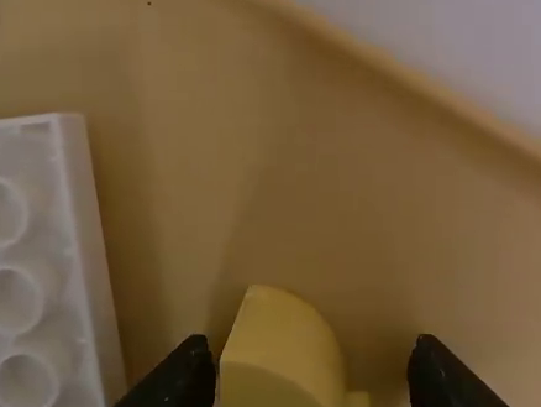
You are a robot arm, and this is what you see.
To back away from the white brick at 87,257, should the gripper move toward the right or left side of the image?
right
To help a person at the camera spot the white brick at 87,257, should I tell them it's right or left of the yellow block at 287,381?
left
